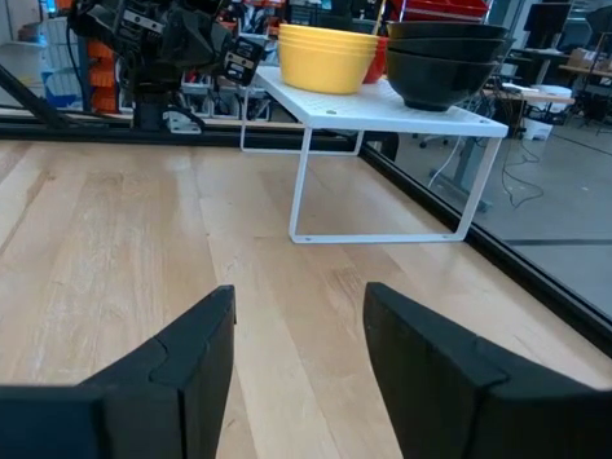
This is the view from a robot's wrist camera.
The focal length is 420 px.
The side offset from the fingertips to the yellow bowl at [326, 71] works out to 0.068 meters right.
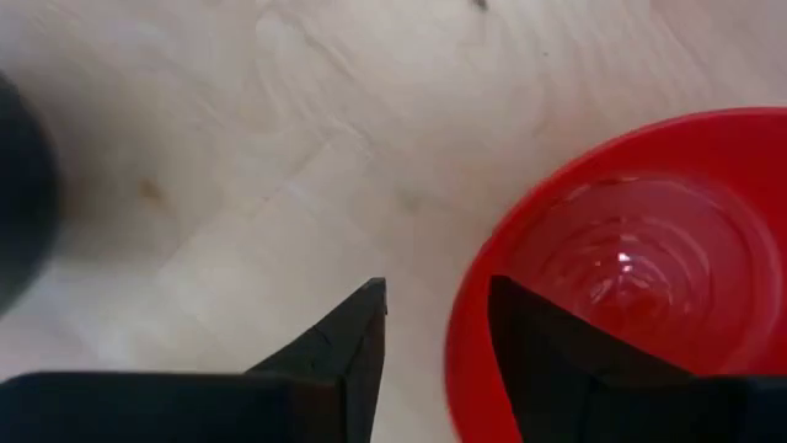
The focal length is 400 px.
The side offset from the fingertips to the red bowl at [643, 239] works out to 0.072 meters right.
